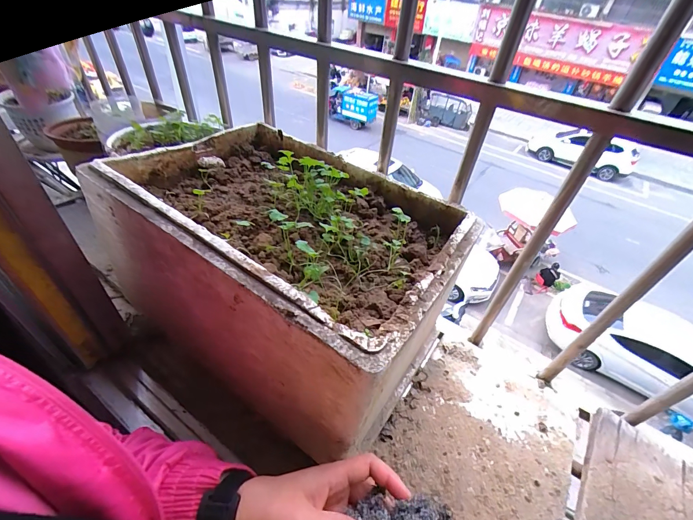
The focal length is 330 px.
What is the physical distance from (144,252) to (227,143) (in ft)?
0.802

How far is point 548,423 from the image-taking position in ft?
1.572

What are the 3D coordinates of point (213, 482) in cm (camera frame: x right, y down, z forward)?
(-11.5, 19.3, 28.8)

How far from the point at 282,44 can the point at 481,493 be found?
0.668 metres

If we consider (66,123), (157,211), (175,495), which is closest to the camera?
(175,495)

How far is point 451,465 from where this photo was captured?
16.67 inches

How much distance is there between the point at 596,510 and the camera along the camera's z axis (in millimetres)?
395

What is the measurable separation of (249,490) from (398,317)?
195mm

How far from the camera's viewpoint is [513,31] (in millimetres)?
325

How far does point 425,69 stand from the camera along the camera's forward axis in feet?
1.187

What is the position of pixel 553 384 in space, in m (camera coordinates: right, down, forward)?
(0.332, 0.199, 0.533)

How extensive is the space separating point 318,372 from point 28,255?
0.334 metres

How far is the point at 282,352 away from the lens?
0.311 metres

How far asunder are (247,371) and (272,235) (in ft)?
0.538

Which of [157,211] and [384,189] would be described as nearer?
[157,211]

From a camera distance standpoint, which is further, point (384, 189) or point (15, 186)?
point (384, 189)

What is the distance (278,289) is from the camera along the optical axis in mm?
286

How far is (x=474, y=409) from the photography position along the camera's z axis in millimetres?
484

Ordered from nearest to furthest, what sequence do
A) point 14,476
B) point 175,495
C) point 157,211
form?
point 14,476 < point 175,495 < point 157,211

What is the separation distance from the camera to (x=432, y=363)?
54.0 centimetres

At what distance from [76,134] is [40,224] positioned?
0.562 meters

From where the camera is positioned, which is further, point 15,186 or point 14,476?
point 15,186

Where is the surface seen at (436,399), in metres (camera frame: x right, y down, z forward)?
(0.133, 0.206, 0.490)
